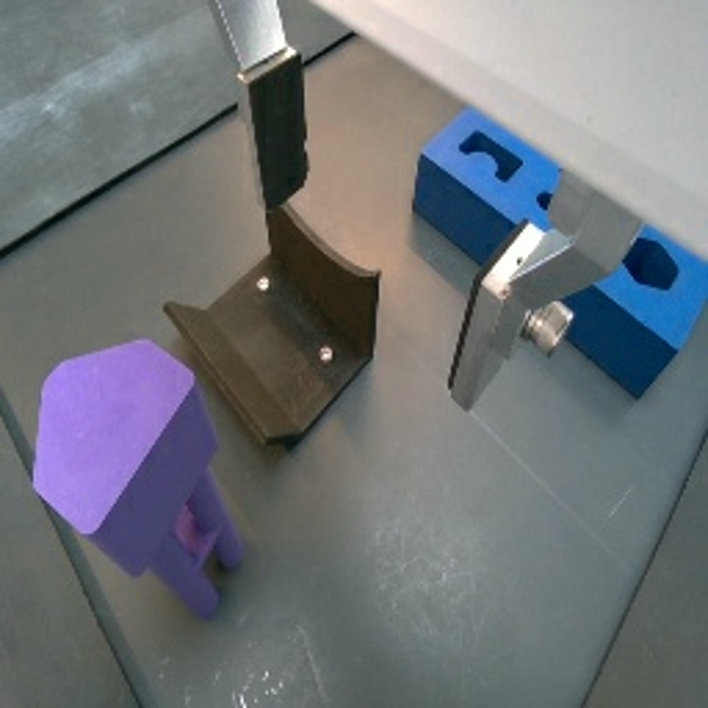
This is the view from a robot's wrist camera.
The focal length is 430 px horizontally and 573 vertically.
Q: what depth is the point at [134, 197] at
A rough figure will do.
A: 42cm
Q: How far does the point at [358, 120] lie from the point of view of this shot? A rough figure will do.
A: 48cm
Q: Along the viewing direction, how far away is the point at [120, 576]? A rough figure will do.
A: 27cm
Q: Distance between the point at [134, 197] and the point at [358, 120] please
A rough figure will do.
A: 24cm
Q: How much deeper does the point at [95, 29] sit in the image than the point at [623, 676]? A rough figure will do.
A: 19cm
